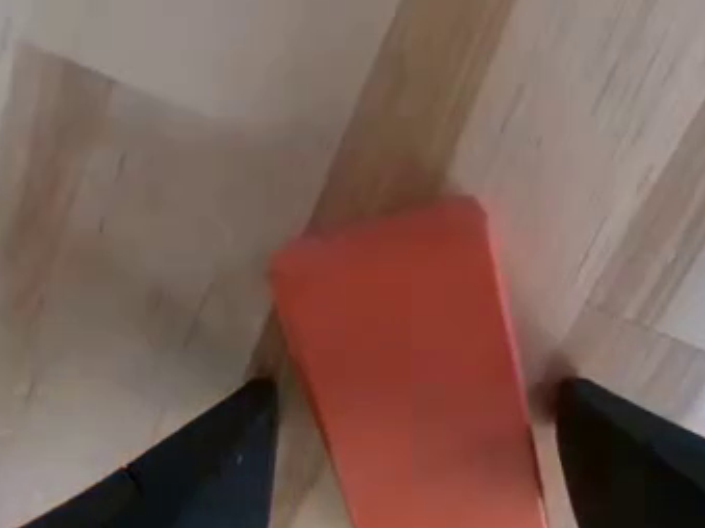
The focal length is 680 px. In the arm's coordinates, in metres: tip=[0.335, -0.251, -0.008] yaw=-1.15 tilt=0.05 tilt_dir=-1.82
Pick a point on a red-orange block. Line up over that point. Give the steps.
Red-orange block: pixel (412, 400)
Spot straight below the gripper: (423, 407)
Error right in the picture ~ -0.003 m
Error up in the picture ~ 0.010 m
Picture right, in the arm's axes = (cos(yaw), sin(yaw)) = (cos(-1.15), sin(-1.15)) = (0.408, -0.913)
Picture up, in the arm's axes = (-sin(yaw), cos(yaw)) = (0.913, 0.408)
Move = error right * picture right + error up * picture up = -0.003 * (0.408, -0.913) + 0.010 * (0.913, 0.408) = (0.008, 0.007) m
Target = tip + move = (0.335, -0.251) + (0.008, 0.007) = (0.343, -0.244) m
Length of the move = sqrt(0.008**2 + 0.007**2) = 0.011 m
Already lined up (within 0.02 m)? 0.011 < 0.02, so yes
